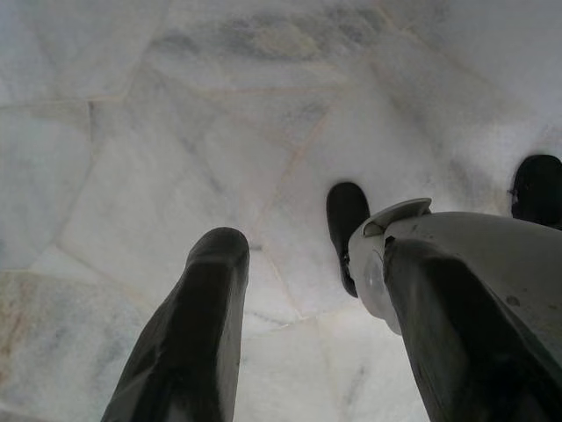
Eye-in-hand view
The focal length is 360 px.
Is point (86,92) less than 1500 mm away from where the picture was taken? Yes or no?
Yes.
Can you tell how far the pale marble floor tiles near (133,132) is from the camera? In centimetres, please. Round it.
Looks like 65 cm.
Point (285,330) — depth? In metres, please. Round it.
The depth is 0.66 m.
